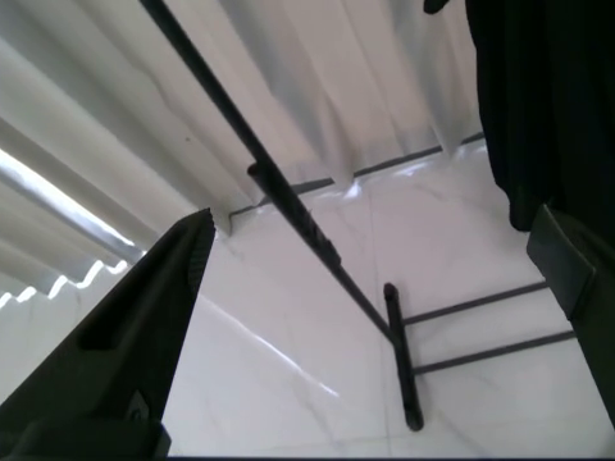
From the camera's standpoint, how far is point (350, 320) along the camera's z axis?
4.108 feet

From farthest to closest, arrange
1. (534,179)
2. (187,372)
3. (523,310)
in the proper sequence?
(187,372)
(523,310)
(534,179)

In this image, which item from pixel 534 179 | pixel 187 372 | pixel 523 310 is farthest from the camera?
pixel 187 372

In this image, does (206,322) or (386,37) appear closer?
(386,37)

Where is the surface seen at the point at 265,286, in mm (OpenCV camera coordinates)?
(-141, 196, 1477)

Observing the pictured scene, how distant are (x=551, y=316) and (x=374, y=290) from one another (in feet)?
1.62

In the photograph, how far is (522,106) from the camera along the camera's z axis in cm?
55.0

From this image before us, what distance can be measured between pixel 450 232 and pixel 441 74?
486 mm

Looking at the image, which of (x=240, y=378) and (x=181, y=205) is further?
(x=181, y=205)

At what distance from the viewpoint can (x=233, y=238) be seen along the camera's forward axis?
1683 millimetres

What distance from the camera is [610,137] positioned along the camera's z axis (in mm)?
483

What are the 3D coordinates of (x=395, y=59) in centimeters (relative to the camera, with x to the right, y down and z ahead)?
(27.1, -52.3, 125.0)

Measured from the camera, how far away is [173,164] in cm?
151.1

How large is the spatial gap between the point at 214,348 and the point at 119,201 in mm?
620

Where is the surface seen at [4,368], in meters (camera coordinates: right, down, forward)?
(-1.259, 0.576, 1.818)

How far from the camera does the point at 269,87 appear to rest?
1.26 m

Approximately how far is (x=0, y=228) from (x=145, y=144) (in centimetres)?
77.1

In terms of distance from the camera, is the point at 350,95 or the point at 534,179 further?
the point at 350,95

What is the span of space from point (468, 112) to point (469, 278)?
0.57 metres

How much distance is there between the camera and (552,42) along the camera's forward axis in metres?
0.46

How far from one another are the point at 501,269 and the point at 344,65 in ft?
2.53

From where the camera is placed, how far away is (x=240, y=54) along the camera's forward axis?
1228 mm

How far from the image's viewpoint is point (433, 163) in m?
1.45
